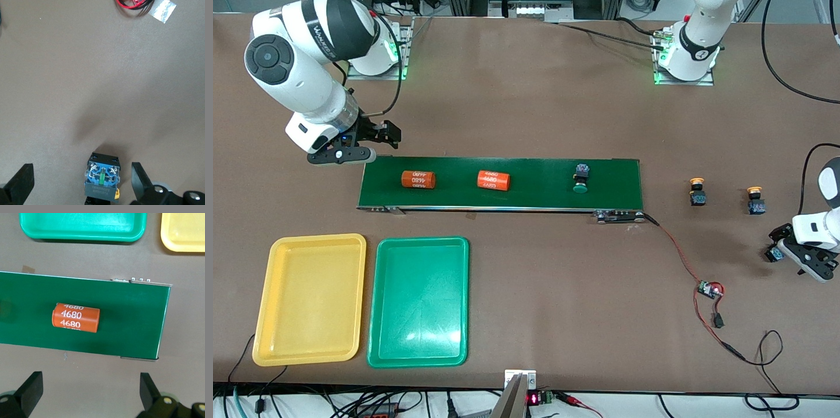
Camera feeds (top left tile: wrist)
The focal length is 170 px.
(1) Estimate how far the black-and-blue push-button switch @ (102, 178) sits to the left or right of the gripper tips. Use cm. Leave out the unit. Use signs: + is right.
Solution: +1.9
